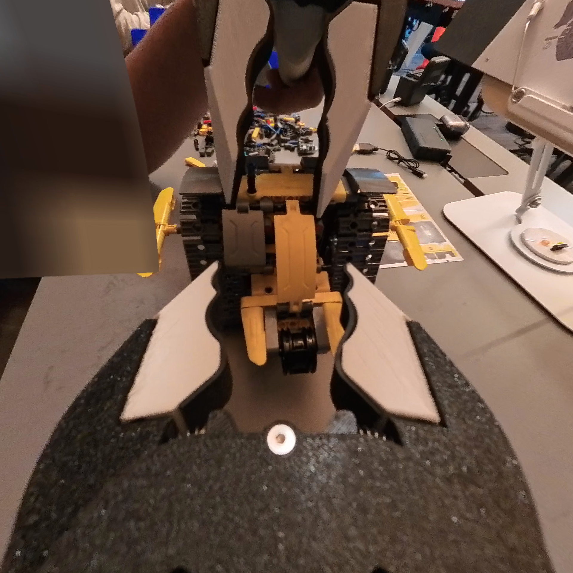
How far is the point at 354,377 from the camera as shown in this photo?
70mm

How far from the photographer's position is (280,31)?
5.63 inches

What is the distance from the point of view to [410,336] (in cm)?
8.4

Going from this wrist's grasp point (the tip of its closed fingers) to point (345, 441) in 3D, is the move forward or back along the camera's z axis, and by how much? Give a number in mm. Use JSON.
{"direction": "back", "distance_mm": 101}

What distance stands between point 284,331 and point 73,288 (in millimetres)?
231

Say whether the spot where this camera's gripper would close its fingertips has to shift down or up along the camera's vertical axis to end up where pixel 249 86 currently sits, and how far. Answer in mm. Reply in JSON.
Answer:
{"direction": "up", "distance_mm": 91}

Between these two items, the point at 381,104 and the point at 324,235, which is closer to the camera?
the point at 324,235

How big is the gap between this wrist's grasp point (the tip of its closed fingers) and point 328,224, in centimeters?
4.7

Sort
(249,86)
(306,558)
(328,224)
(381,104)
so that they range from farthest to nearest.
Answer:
(381,104)
(328,224)
(249,86)
(306,558)

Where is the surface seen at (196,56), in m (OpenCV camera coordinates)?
(-0.080, -0.205, 0.214)

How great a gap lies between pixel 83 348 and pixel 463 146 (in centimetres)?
68.5

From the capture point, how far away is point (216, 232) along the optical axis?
0.156 metres

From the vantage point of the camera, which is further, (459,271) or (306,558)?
(459,271)

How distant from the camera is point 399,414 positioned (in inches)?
2.41

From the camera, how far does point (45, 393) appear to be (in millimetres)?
187

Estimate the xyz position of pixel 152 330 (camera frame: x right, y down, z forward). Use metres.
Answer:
(-0.048, 0.016, 0.086)

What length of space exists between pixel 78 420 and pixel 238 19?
0.562ft

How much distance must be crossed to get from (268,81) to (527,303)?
1.113 feet

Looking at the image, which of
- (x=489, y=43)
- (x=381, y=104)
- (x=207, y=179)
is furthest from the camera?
(x=381, y=104)

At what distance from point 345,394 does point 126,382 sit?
64mm

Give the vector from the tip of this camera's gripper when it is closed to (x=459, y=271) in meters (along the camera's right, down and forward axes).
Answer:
(0.207, -0.004, 0.135)

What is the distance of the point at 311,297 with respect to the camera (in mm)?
147

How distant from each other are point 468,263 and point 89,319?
420 mm

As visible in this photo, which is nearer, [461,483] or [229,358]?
[461,483]

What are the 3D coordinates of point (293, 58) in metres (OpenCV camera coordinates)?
(0.005, -0.146, 0.155)

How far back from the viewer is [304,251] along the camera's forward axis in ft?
0.462

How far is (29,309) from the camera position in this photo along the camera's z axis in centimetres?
22.5
